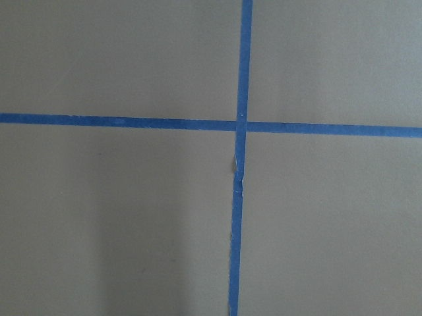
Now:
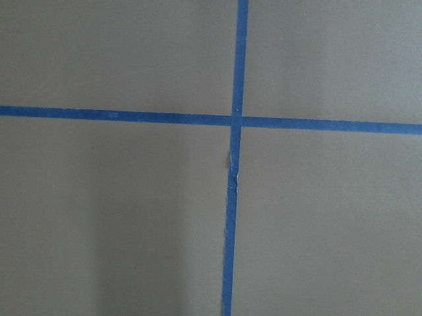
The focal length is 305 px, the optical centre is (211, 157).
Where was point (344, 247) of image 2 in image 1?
[348, 249]
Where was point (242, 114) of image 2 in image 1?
[247, 120]
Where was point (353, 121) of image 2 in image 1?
[357, 125]
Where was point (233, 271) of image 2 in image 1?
[239, 274]
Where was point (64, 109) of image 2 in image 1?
[71, 116]
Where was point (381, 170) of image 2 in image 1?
[384, 173]
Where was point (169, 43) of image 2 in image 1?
[174, 50]
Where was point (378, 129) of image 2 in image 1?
[382, 132]
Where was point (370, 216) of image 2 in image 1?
[373, 218]
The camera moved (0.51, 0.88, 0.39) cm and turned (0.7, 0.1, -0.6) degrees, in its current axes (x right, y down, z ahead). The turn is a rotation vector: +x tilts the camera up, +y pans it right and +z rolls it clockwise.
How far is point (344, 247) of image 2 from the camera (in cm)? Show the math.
Match in image 1: (348, 249)
Lens distortion: small
Corrected for the turn = (348, 249) rotated by (-0.7, -0.1, 0.6) degrees = (347, 254)
Disparity in y = 254 - 247 = 7 px, too small to triangulate
Depth by eye: about 30.6 cm
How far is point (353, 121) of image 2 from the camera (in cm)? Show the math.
Match in image 1: (357, 125)
Lens distortion: small
Corrected for the turn = (357, 125) rotated by (-0.7, -0.1, 0.6) degrees = (356, 130)
Disparity in y = 130 - 121 = 9 px, too small to triangulate
Depth by eye: about 29.9 cm
